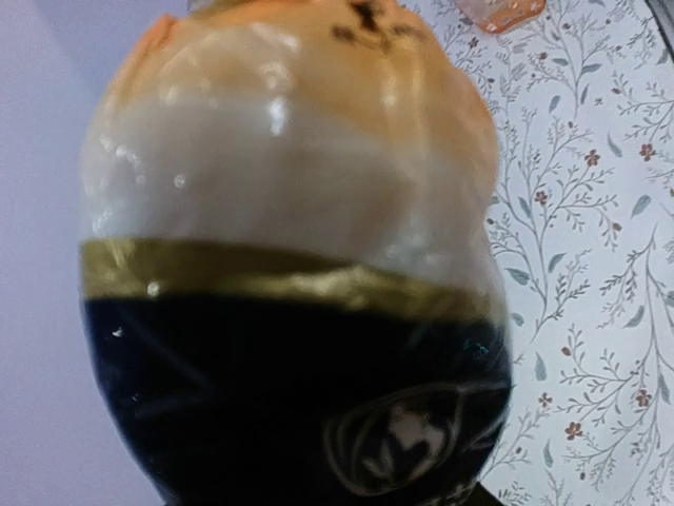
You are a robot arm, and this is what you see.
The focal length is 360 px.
Pixel (515, 290) appears at a camera distance of 35 cm.
Of pixel (67, 405) and pixel (601, 345), the one nearer the lens is pixel (601, 345).
Going straight from pixel (73, 150) to pixel (599, 444) covers 83 cm.
